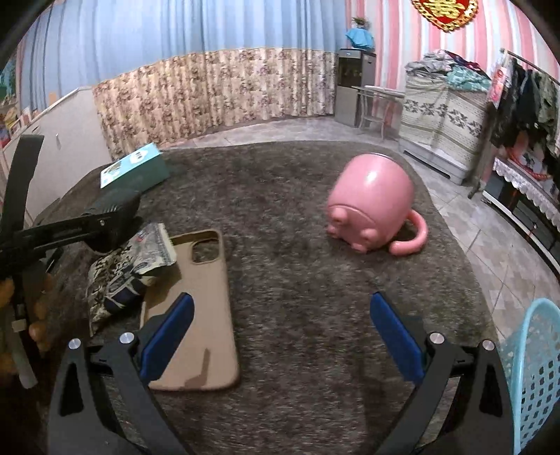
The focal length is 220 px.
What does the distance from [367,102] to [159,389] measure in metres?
2.734

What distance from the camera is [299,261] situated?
185mm

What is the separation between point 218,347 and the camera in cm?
12.9

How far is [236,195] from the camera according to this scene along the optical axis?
0.258 metres

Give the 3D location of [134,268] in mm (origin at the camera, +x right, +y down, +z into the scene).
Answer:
(-126, 34, 153)

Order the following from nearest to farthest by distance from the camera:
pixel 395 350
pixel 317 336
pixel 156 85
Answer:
pixel 395 350, pixel 317 336, pixel 156 85

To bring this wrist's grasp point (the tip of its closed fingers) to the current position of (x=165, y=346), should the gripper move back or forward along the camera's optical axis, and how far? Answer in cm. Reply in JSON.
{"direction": "back", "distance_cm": 6.0}

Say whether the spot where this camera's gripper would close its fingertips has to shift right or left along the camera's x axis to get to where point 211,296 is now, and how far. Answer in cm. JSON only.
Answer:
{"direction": "left", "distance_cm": 5.7}

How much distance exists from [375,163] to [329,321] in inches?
5.44

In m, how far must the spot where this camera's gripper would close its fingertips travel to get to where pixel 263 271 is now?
0.053

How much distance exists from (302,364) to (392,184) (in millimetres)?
156

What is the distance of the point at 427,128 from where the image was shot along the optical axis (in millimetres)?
1355

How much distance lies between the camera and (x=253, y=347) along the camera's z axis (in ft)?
0.430

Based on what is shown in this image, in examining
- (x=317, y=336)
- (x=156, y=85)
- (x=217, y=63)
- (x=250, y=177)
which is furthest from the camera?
(x=217, y=63)

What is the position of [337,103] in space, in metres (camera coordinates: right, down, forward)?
(0.715, -1.600, 2.338)

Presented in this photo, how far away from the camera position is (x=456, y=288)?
14.7 cm

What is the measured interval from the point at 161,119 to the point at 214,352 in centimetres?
230.2

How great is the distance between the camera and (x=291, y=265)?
7.17 inches

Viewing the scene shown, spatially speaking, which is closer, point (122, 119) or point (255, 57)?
point (122, 119)

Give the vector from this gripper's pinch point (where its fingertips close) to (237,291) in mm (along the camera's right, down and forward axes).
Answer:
(-36, 12, 36)

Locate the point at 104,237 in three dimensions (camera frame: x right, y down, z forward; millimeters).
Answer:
(-192, 8, 176)

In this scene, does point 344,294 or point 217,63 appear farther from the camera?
point 217,63

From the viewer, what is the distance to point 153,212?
24.3 centimetres

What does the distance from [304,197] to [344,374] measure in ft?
0.631

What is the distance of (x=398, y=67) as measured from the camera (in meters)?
1.629

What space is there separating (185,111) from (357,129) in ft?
6.223

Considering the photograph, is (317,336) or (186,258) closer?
(317,336)
